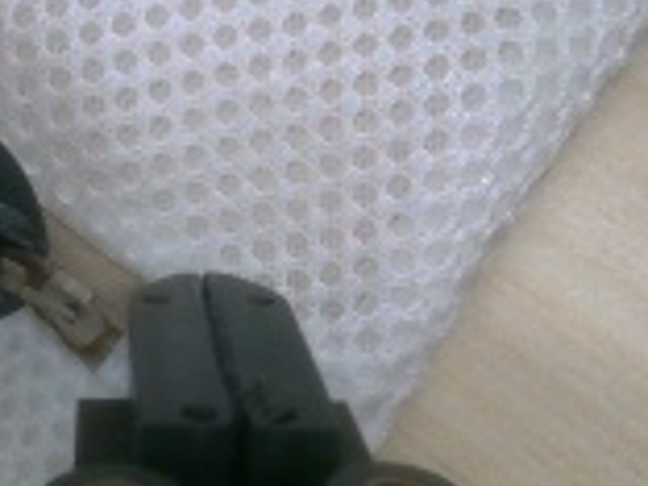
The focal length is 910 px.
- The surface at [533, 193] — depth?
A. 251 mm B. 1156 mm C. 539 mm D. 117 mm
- D.
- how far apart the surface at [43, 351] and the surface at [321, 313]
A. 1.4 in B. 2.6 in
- A.
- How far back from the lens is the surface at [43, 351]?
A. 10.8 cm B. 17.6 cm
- A.
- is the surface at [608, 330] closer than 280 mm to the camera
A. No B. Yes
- B.
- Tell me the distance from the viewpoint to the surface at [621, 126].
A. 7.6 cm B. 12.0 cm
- B.
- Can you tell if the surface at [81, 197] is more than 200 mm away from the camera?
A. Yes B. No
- B.
